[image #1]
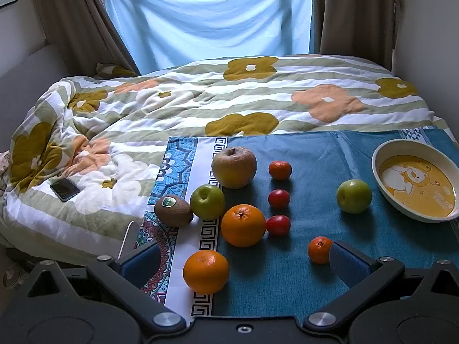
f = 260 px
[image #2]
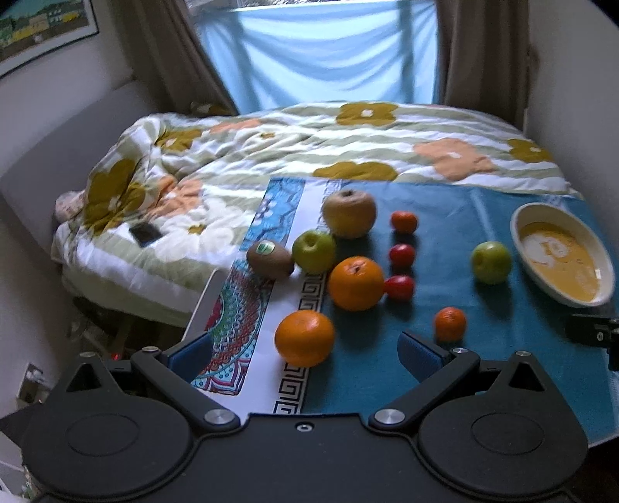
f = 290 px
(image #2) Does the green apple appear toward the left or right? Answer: right
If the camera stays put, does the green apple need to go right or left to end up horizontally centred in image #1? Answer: left
